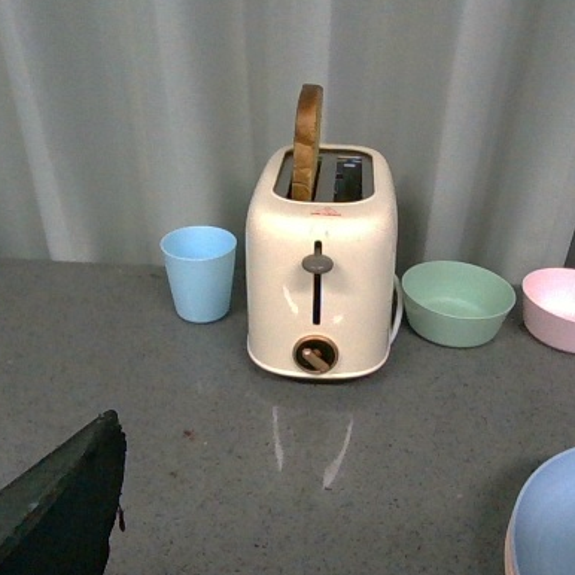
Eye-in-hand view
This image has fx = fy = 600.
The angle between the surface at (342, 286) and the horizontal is 89 degrees.
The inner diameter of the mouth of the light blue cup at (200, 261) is 77mm.
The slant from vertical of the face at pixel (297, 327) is 2 degrees.
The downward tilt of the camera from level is 29 degrees.
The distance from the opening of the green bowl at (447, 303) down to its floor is 38mm.
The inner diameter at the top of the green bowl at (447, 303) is 125mm.
